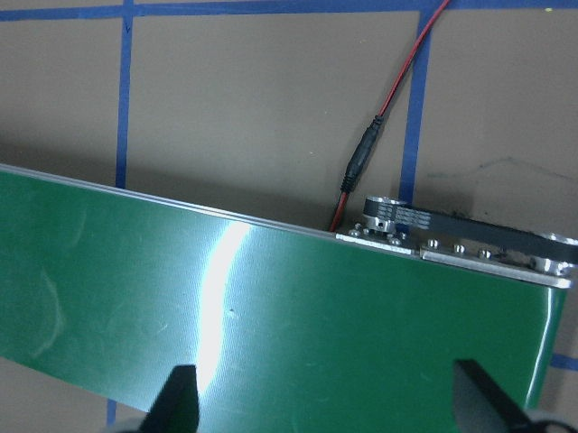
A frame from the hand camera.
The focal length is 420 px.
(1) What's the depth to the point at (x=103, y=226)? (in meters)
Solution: 0.296 m from the camera.
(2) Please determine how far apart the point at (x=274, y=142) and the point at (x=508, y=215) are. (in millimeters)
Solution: That's roughly 178 mm.
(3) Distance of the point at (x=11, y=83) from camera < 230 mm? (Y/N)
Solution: N
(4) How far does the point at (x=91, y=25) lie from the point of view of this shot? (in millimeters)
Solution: Maybe 363 mm.
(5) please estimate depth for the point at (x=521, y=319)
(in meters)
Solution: Approximately 0.225 m.
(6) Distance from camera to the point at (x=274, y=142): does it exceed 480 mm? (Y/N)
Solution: N
